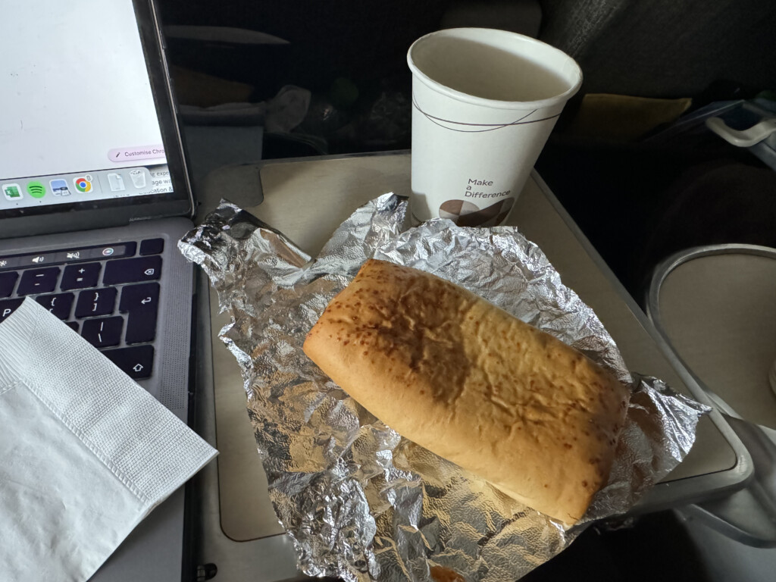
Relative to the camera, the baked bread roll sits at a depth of 267 millimeters.
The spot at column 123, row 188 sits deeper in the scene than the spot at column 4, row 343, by 47 millimeters.
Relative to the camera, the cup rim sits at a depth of 280 millimeters.
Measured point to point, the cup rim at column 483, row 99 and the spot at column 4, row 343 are 231 millimeters apart.
